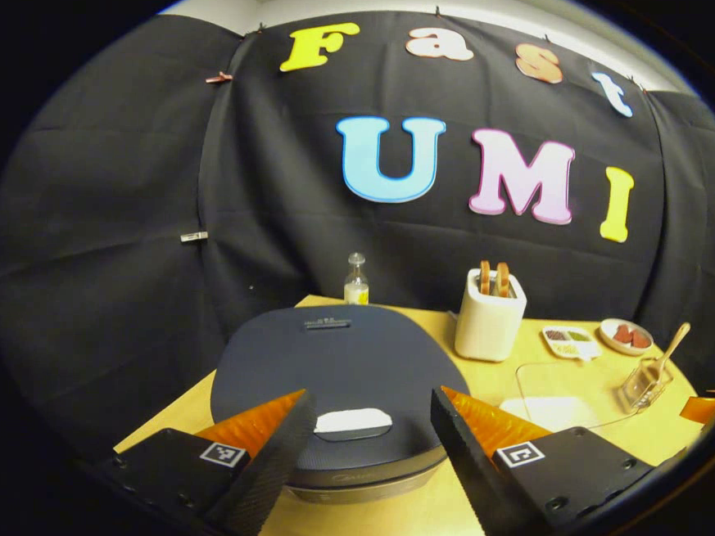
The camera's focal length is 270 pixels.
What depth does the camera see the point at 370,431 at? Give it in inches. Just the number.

6.0

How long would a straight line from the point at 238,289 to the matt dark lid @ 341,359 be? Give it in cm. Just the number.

76.3

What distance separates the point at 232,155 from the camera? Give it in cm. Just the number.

80.3

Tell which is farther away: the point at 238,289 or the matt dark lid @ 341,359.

point at 238,289

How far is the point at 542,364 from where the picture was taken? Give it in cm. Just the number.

41.1

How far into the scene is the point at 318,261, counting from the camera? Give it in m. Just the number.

0.826

